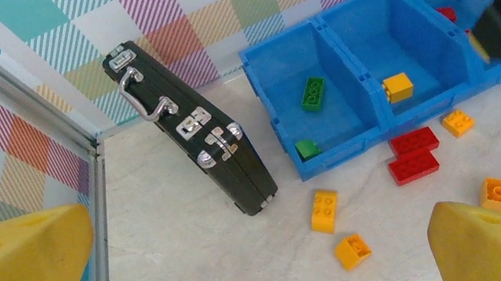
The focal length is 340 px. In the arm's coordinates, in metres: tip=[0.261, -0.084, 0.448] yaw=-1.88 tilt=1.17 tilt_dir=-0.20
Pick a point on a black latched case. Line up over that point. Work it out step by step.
Black latched case: pixel (213, 140)
Where the gripper would land: below the picture
Offset right in the picture ≈ -0.109 m
Offset up in the picture ≈ 0.175 m
Picture right, in the arm's axes = (cos(yaw), sin(yaw)) = (cos(-1.88), sin(-1.88)) = (-0.304, -0.953)
Picture up, in the arm's axes = (-sin(yaw), cos(yaw)) = (0.953, -0.304)
Move = offset right · picture right + offset up · picture up = -0.109 · (-0.304, -0.953) + 0.175 · (0.953, -0.304) = (0.200, 0.051) m
Goal = tip + move = (0.261, -0.084) + (0.200, 0.051) = (0.461, -0.033) m
Length of the move = √(0.200² + 0.051²) = 0.206 m
Lined up to begin with (within 0.02 m)? 0.206 ≥ 0.02, so no
